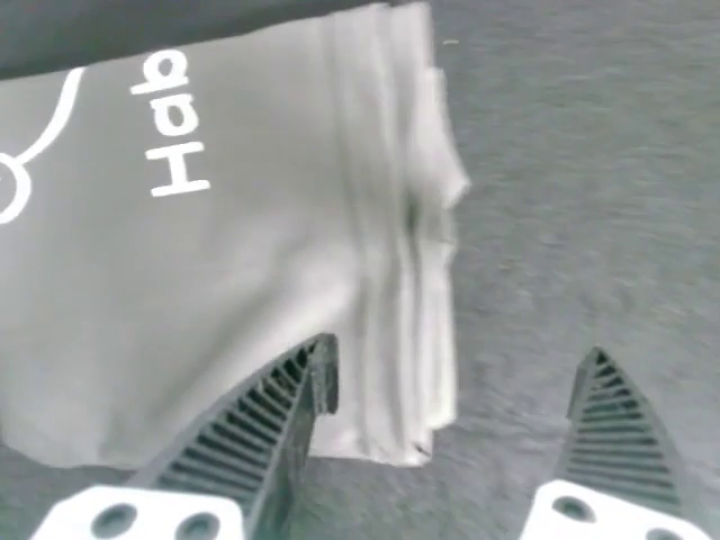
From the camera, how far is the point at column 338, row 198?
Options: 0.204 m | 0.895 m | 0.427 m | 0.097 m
0.204 m
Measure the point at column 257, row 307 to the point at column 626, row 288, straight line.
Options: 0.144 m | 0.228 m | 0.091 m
0.144 m
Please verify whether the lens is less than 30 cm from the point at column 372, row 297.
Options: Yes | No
Yes
